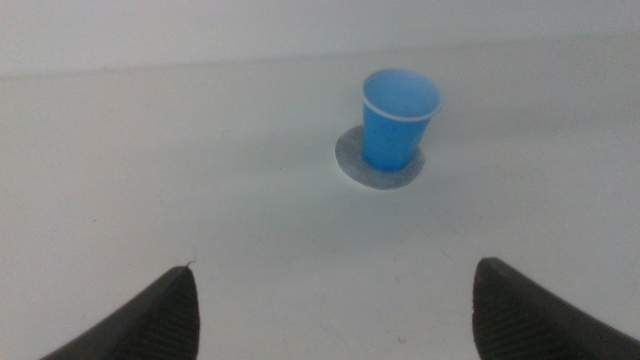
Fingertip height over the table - 21 centimetres.
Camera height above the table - 32 centimetres.
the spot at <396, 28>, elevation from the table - 3 centimetres.
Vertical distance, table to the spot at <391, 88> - 7 centimetres.
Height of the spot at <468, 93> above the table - 0 centimetres.
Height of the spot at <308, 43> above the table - 2 centimetres.
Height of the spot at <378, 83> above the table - 7 centimetres.
